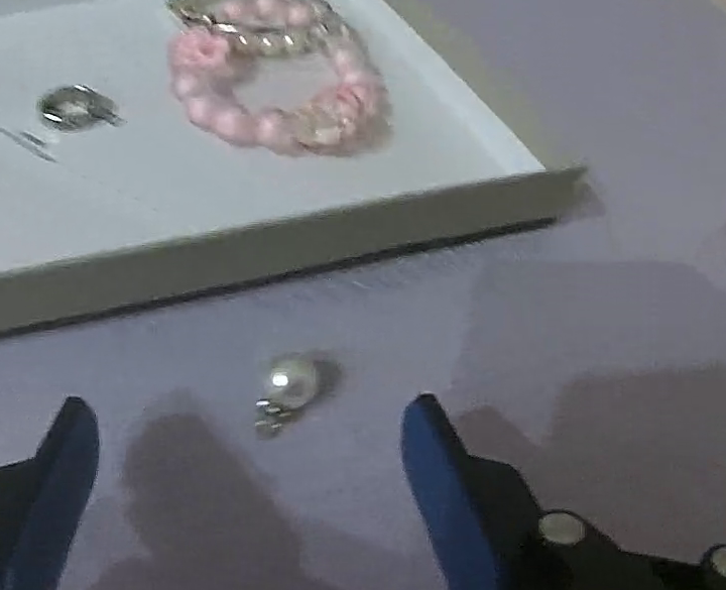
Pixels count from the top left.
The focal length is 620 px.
### How far from the camera would you say pixel <457, 401> is?
Options: 31 cm | 16 cm
16 cm

### what depth is pixel <496, 492> at
Options: 9 cm | 4 cm
9 cm

### Please compare pixel <469, 373> and pixel <208, 162> and say which is nearer to the camera.
Options: pixel <469, 373> | pixel <208, 162>
pixel <469, 373>

### is the camera less than 30 cm away from pixel <599, 298>
Options: No | Yes
Yes

### am i right that pixel <348, 392> is further from camera than pixel <431, 467>
Options: Yes | No
Yes

### Could you tell me how far apart pixel <431, 467> and pixel <469, 373> really are?
Options: 6 cm | 10 cm | 4 cm | 15 cm
6 cm

